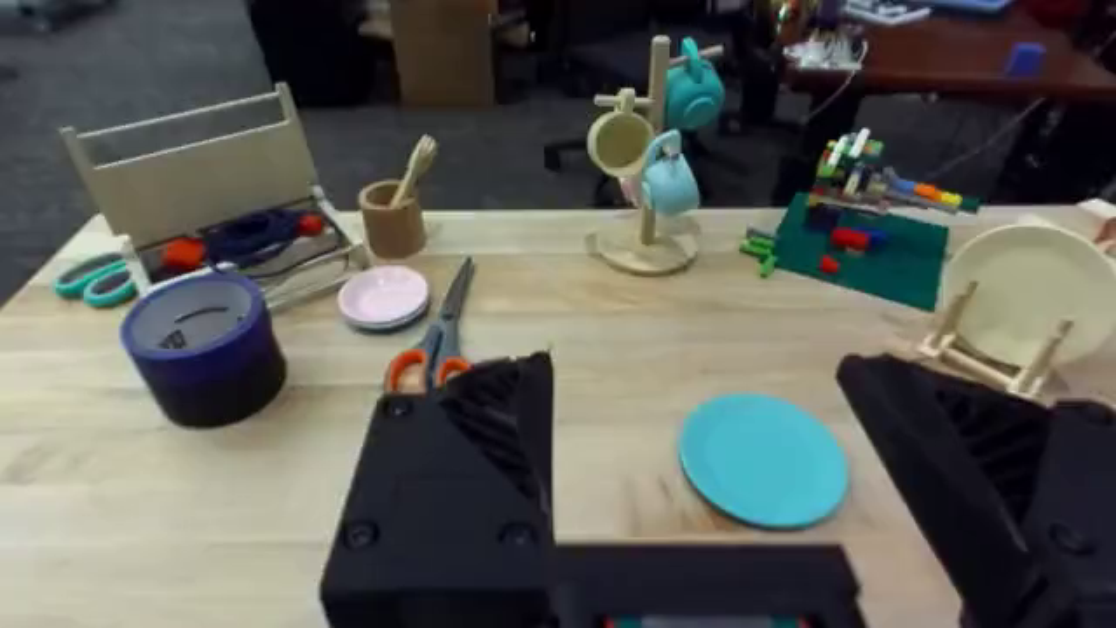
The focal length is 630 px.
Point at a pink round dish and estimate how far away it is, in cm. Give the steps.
Pixel: (386, 293)
Edges: (339, 295), (428, 295)
Size in pixels = 428 − 339 = 89 px
True size ≈ 8.0 cm
Depth = focal length × true size / size in pixels = 630 × 8.0 / 89 = 56.6 cm
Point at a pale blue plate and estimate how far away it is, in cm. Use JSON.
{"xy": [764, 464], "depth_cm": 44.8}
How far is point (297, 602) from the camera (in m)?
0.378
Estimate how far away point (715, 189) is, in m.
2.466
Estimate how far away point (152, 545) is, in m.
0.406
